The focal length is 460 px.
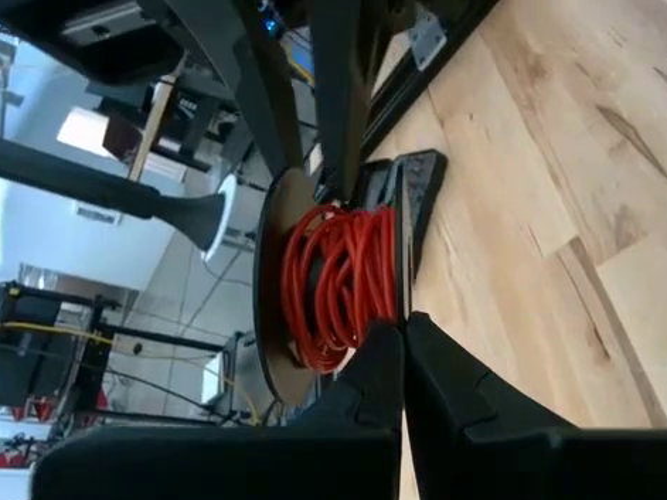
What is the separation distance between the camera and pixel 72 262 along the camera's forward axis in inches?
199.99

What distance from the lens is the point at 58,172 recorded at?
1.857 m

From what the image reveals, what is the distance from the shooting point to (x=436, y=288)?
477 mm

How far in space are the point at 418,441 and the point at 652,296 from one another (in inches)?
10.83

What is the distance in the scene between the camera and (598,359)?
303mm

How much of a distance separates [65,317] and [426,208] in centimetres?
266.6

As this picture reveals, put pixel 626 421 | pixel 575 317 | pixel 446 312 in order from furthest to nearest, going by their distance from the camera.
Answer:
1. pixel 446 312
2. pixel 575 317
3. pixel 626 421

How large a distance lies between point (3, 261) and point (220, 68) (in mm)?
5749

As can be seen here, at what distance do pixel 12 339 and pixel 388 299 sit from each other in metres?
2.895

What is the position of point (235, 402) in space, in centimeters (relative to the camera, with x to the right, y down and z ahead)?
(-62.0, 98.3, 297.7)

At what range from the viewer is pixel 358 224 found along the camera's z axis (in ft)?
0.418

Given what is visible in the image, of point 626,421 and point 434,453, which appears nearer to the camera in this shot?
point 434,453

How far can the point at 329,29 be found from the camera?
12.7 cm

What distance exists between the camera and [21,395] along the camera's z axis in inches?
92.94

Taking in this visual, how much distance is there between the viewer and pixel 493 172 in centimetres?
45.3

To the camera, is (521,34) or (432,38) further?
(432,38)

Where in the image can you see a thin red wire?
(336,285)

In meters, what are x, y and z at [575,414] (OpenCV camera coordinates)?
(0.169, 0.115, 0.306)
